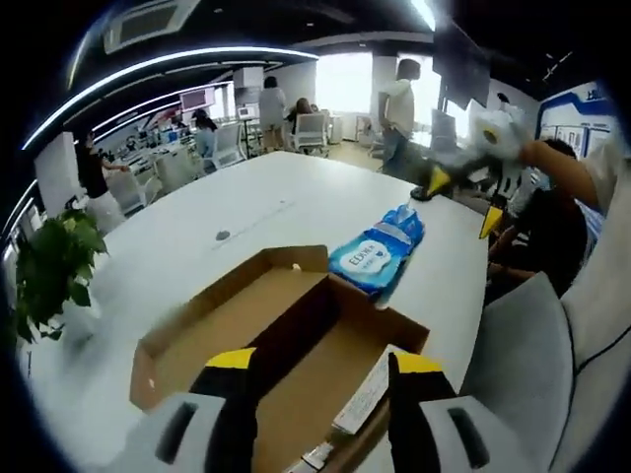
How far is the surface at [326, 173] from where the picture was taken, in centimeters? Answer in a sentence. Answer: I'd say 80 cm.
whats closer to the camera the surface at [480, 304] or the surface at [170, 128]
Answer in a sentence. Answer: The surface at [480, 304] is the nearer one.
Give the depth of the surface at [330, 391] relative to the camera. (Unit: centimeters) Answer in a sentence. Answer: I'd say 23 cm.
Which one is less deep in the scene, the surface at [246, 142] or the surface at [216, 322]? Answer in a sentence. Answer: The surface at [216, 322] is in front.
